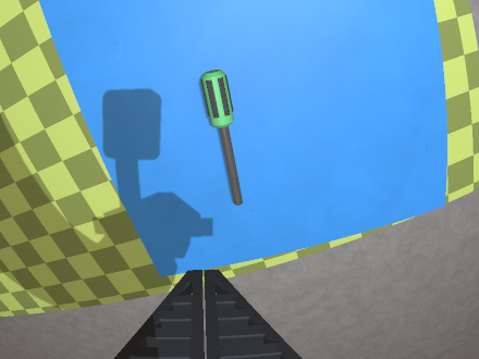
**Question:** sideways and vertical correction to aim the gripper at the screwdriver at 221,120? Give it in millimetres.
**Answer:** To aim the arm at the screwdriver at 221,120, jog it 18 millimetres right and 7 millimetres up.

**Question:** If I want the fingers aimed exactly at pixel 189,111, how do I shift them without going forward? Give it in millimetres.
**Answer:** To center pixel 189,111 on the tool axis, the gripper moves 8 millimetres left and 9 millimetres up.

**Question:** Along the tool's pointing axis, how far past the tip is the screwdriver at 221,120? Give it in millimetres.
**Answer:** Projected onto the approach axis, the distance from the fingertips to the screwdriver at 221,120 comes to 176 millimetres.

